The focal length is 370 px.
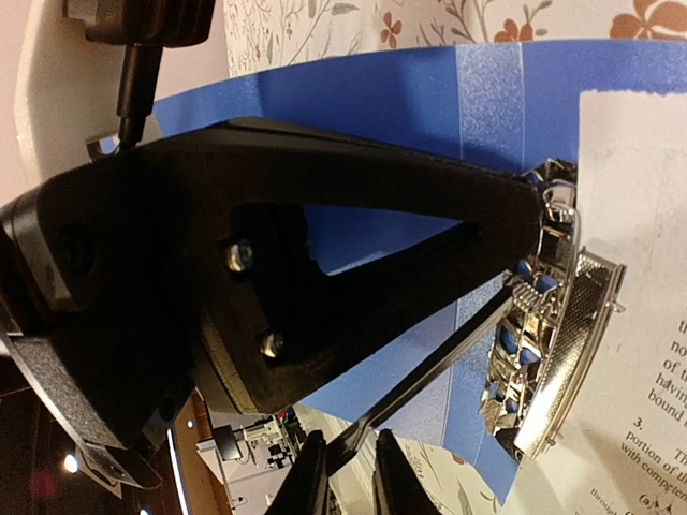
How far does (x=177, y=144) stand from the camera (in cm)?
5.5

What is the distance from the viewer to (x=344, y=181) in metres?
0.062

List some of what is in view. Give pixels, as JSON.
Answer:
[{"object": "ring clip", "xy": [547, 322]}]

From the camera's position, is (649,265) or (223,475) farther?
(223,475)

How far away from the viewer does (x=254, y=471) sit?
326.3 cm

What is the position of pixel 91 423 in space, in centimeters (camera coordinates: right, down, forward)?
(-4.5, 3.0, 5.0)

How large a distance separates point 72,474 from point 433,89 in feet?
11.845

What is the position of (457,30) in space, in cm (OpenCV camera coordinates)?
(3.2, -6.3, 8.7)

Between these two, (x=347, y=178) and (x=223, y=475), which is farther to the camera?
(x=223, y=475)

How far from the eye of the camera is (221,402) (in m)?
0.079

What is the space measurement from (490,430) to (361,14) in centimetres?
17.1

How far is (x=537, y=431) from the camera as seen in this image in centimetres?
8.8

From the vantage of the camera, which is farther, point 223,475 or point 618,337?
point 223,475

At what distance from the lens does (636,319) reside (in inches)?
2.22

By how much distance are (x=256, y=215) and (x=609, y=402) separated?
0.089 metres

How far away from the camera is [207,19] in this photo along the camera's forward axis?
0.075 meters

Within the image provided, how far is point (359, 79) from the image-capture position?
97 millimetres

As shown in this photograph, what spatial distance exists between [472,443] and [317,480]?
0.296 feet
